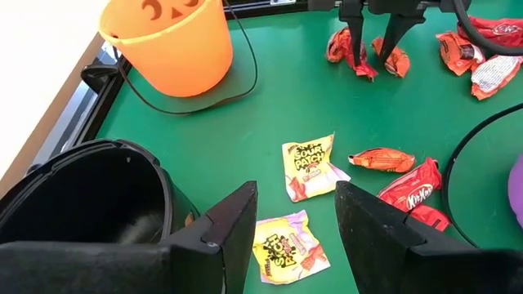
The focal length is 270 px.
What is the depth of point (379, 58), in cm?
37.0
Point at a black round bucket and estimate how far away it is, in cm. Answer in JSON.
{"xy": [100, 196], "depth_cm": 28.7}
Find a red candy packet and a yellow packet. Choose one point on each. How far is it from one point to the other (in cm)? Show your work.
Red candy packet: at (338, 47), depth ≈ 40.7 cm
Yellow packet: at (291, 257), depth ≈ 27.0 cm
Gap in the image plane ≈ 28.2 cm
Depth gap = 40.7 − 27.0 = 13.7 cm
Distance = √(gap in the image plane² + depth gap²) = √(28.2² + 13.7²) = 31.4 cm
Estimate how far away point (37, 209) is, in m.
0.25
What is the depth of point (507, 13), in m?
0.40
